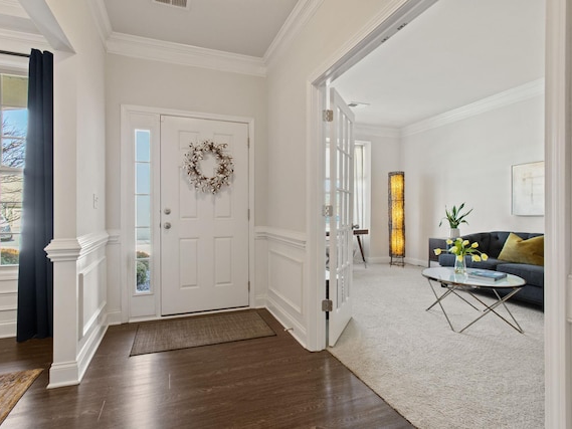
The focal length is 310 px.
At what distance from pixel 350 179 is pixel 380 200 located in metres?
3.82

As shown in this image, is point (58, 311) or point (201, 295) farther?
point (201, 295)

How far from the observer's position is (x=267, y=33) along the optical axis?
3.04 meters

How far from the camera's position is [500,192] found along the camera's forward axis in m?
4.85

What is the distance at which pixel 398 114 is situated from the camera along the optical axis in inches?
225

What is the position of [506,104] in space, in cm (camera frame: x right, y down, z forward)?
(333, -166, 469)

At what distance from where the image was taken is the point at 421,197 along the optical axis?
6.29 m

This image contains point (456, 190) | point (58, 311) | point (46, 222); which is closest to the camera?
point (58, 311)

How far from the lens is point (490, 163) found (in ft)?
16.4

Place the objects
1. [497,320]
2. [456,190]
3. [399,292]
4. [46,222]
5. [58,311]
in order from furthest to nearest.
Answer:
[456,190]
[399,292]
[497,320]
[46,222]
[58,311]

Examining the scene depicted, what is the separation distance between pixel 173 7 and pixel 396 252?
5540 millimetres

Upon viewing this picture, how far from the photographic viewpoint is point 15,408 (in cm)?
175

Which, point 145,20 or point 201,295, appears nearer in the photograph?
point 145,20

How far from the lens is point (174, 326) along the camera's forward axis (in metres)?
3.03

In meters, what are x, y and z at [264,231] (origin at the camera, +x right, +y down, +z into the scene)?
(-0.25, 0.20, 3.59)

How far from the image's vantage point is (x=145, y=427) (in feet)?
5.31

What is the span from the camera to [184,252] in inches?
131

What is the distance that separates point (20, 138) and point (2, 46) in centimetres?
77

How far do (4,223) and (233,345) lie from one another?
7.81 ft

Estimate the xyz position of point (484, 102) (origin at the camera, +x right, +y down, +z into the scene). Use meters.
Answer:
(3.18, -1.79, 4.98)

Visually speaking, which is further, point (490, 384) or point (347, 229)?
point (347, 229)

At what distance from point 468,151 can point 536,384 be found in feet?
14.0

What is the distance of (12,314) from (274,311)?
7.90 feet
